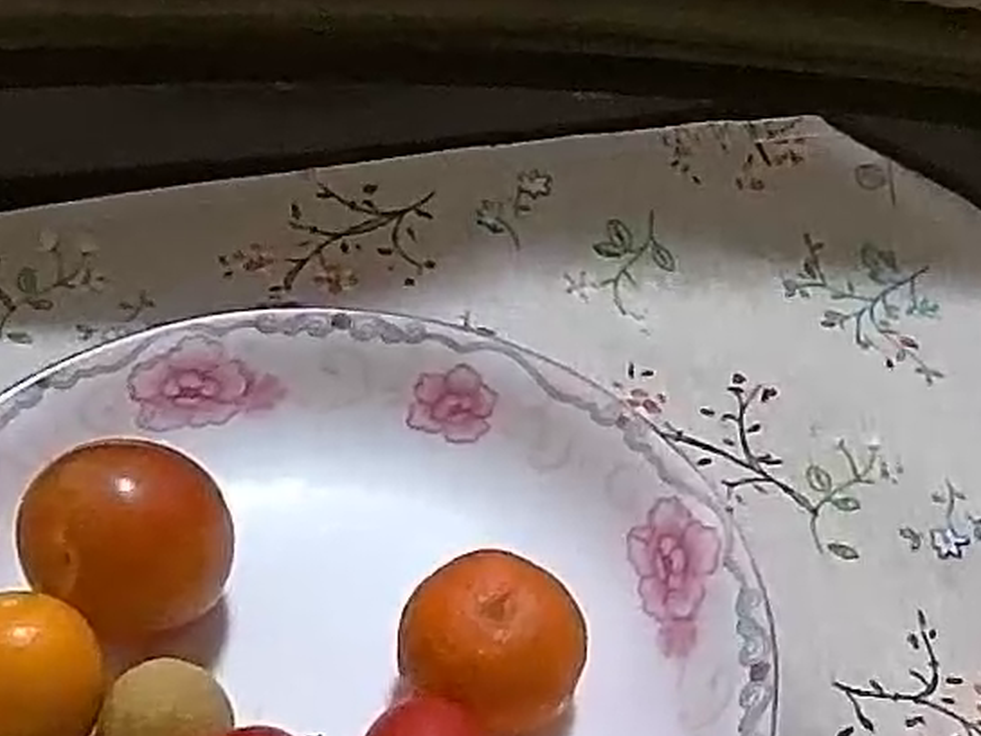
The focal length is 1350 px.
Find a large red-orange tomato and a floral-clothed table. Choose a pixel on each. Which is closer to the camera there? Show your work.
Large red-orange tomato: at (126, 538), depth ≈ 25.0 cm
Floral-clothed table: at (962, 445), depth ≈ 30.8 cm
Compare the depths: 25.0 < 30.8
Answer: large red-orange tomato
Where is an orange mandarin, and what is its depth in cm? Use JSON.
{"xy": [490, 646], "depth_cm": 23.9}
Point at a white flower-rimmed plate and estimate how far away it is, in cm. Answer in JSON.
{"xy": [675, 553], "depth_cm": 26.0}
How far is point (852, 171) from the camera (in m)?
0.339
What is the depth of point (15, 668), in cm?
23.7
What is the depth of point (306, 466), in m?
0.300
